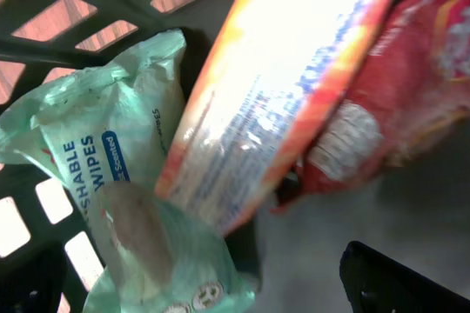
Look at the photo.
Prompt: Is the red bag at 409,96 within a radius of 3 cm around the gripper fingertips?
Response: no

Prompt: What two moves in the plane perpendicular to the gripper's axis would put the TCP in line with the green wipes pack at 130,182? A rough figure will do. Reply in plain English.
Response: Go 2 cm left and 2 cm up.

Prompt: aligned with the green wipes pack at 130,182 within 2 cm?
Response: no

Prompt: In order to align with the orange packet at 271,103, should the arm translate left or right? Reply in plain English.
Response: It's right for the orange packet at 271,103.

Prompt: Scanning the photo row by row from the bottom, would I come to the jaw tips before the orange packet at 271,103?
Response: Yes.

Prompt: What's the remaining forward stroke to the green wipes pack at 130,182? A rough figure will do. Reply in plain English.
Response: Approximately 1 cm.

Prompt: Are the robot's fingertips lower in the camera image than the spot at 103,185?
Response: Yes.

